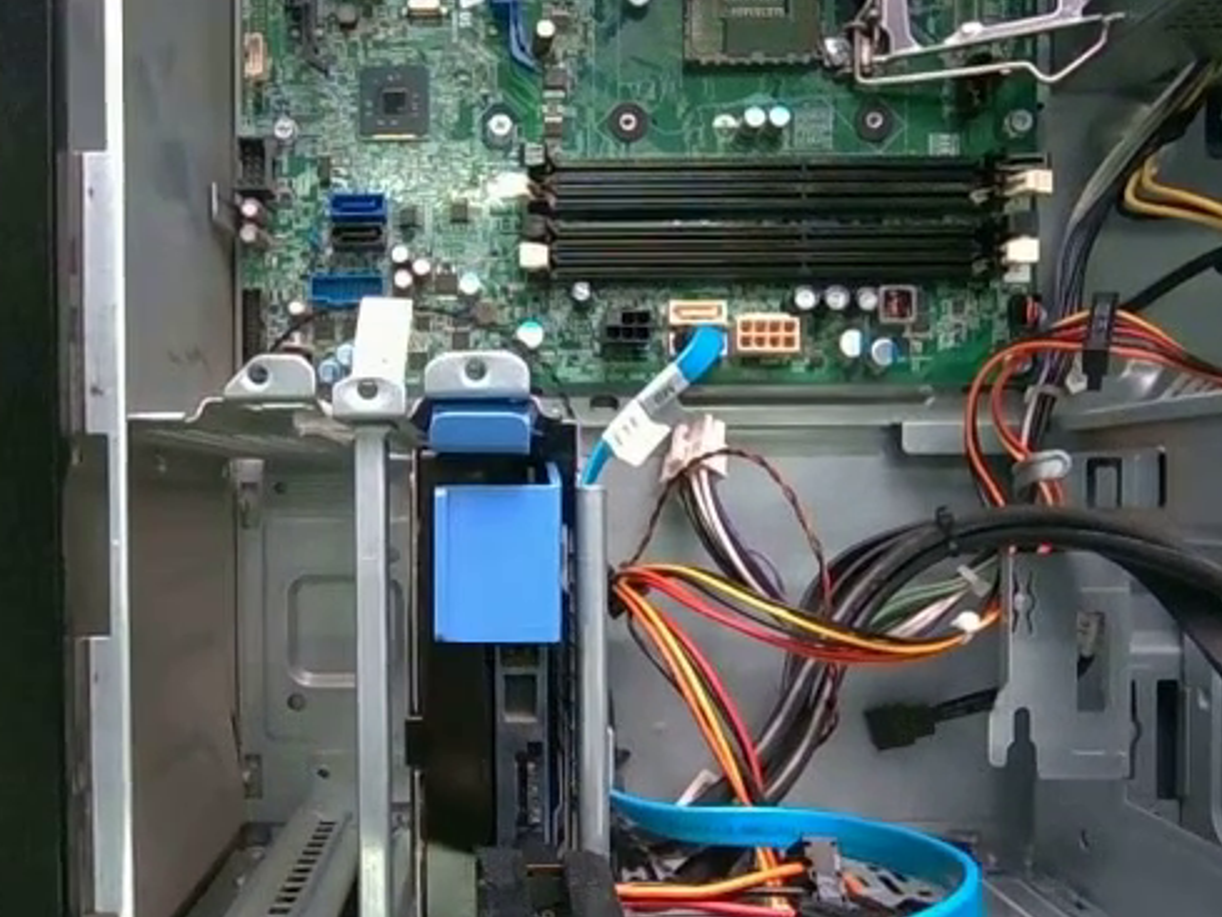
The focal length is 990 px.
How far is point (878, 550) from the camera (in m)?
0.27
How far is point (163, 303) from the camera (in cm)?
25.1
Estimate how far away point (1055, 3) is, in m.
0.28
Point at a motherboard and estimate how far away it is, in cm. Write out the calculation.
Position in the image: (591, 128)
Endpoints: (241, 147), (1033, 147)
Size in the image = 1033 − 241 = 792 px
True size ≈ 24.1 cm
Distance from the camera = focal length × true size ÷ size in the image = 990 × 24.1 ÷ 792 = 30.1 cm
